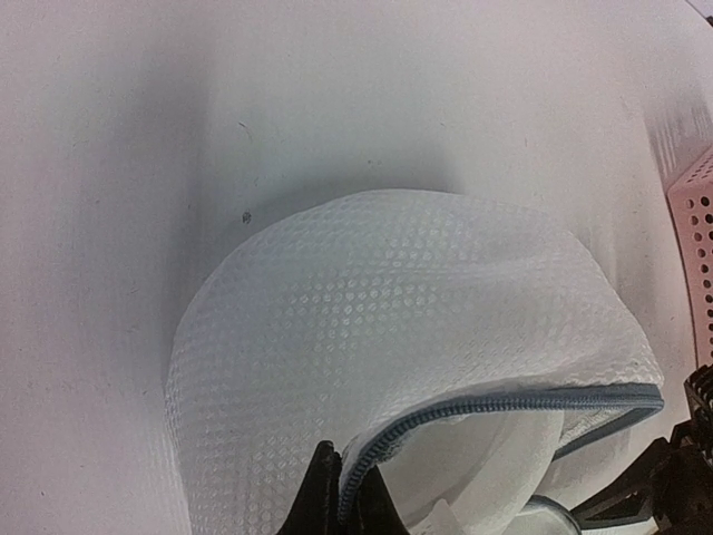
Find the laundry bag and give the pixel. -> [390, 334]
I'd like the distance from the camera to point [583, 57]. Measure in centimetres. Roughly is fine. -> 22 centimetres
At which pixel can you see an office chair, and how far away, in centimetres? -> The camera can't see the office chair from here.
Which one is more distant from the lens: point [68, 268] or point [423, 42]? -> Point [423, 42]
